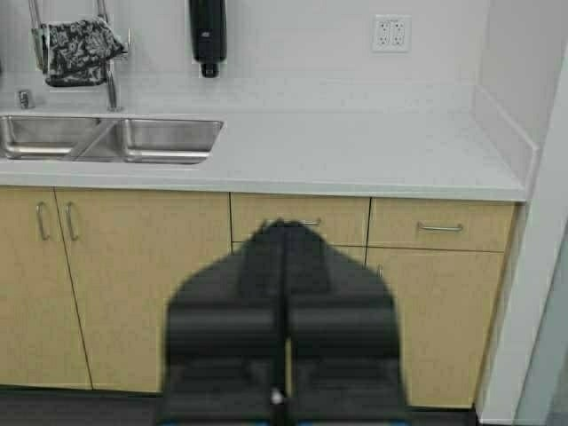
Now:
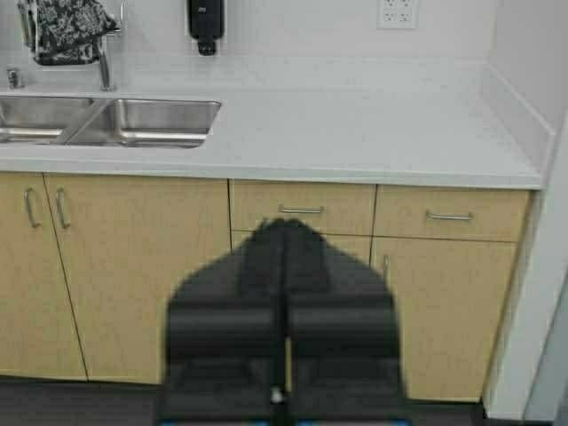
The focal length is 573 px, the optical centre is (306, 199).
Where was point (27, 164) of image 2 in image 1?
[39, 179]
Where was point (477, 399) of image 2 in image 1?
[469, 406]
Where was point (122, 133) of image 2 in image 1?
[128, 151]
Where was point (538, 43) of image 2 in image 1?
[521, 65]
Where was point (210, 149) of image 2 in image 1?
[212, 164]
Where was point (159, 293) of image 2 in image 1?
[163, 303]
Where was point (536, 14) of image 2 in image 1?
[519, 38]
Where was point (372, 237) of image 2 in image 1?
[366, 247]
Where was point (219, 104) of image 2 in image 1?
[221, 123]
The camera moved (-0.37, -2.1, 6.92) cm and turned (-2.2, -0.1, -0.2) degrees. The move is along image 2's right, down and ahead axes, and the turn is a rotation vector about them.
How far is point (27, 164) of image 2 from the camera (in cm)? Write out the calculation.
Match in image 1: (39, 179)
Lens distortion: small
With the camera's turn undone = (39, 179) rotated by (2.2, 0.1, 0.2) degrees = (40, 156)
Shift in x = 40 - 27 = 13 px
Pixels from centre = 40 - 306 = -266 px
Depth = (focal length · move right - pixels from centre · move ahead) / shift = (573 · (-0.37) - (-266) · 6.92) / 13 = (-212.01 - (-1840.72)) / 13 = 1628.71 / 13 = 125.3 cm
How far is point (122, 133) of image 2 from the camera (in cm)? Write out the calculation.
Match in image 1: (128, 151)
Lens distortion: small
With the camera's turn undone = (128, 151) rotated by (2.2, 0.1, 0.2) degrees = (129, 128)
Shift in x = 129 - 122 = 7 px, too small to triangulate
Estimated depth ≈ 165.0 cm
